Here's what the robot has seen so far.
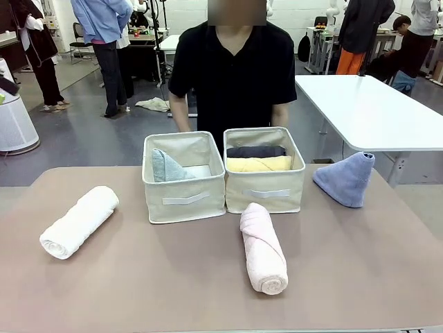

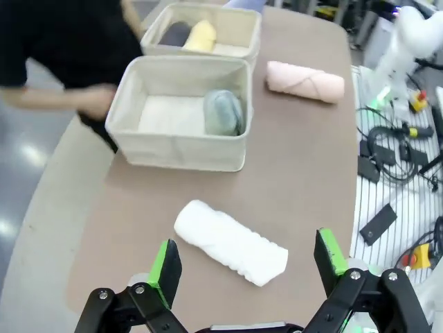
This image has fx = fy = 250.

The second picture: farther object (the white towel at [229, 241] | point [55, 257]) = point [55, 257]
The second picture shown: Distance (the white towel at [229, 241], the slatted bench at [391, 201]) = 61.1 cm
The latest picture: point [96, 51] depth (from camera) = 54.8 cm
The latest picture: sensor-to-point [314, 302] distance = 45.3 cm
